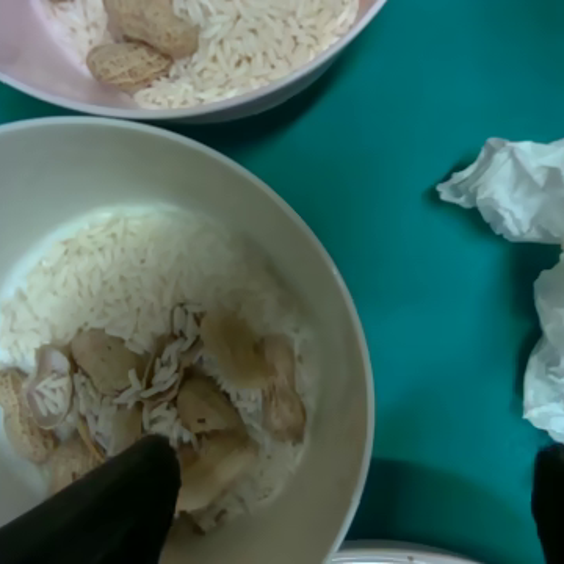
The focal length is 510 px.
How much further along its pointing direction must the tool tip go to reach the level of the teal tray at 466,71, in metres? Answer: roughly 0.094 metres
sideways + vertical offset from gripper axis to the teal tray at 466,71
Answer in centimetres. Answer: right by 3.3 centimetres; up by 6.2 centimetres
